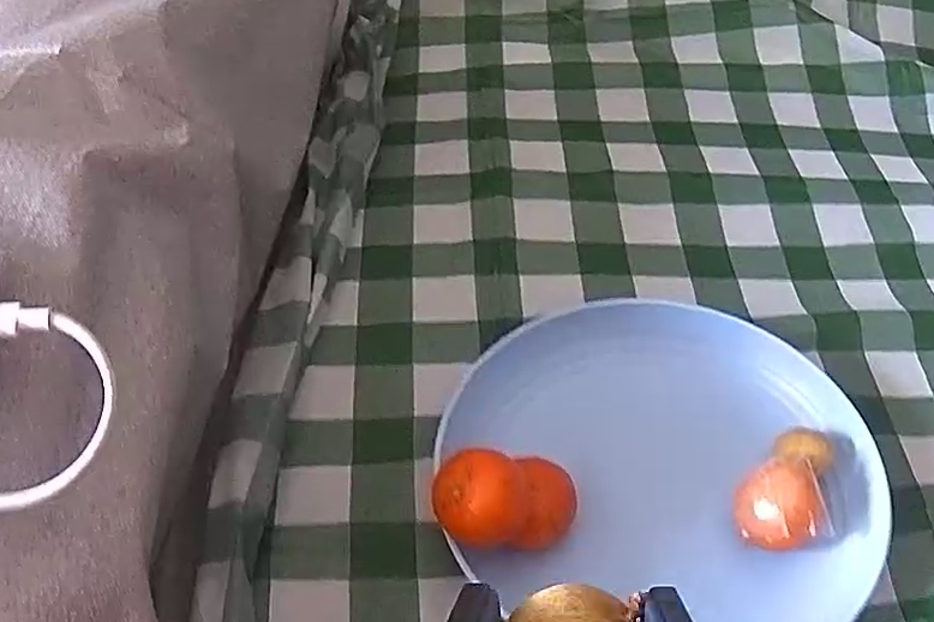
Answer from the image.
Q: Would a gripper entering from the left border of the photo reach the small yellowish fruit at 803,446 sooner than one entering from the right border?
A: No
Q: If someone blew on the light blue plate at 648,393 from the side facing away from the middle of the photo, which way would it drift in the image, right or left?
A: Left
